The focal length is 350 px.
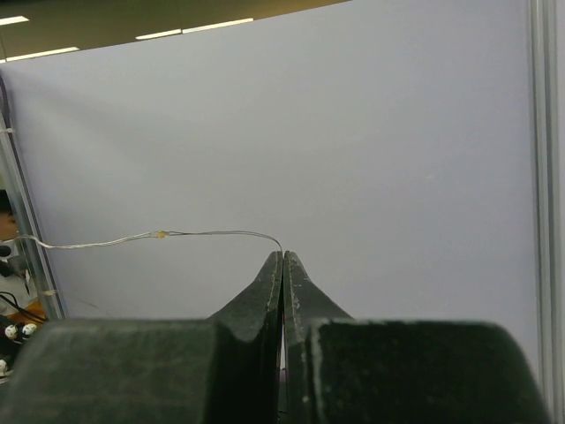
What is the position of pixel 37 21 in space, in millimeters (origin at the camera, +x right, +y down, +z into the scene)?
(-1606, -1254, 2213)

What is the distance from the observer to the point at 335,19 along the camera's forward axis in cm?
64.0

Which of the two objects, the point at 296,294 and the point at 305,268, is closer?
the point at 296,294

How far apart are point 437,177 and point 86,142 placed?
0.704 metres

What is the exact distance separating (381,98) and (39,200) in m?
0.726

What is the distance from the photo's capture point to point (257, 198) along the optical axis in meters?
0.698

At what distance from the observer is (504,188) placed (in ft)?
2.245

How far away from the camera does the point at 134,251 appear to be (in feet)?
2.379

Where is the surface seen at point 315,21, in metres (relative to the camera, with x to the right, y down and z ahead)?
(0.055, -0.363, 0.642)

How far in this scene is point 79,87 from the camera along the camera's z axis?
2.202ft

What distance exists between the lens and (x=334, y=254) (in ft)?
2.341

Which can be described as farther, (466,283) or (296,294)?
(466,283)

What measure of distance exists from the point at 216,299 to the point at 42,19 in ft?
8.216

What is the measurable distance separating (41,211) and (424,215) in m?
0.790

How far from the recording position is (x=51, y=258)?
734 millimetres

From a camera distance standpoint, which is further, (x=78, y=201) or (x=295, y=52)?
(x=78, y=201)

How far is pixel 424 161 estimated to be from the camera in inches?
26.73
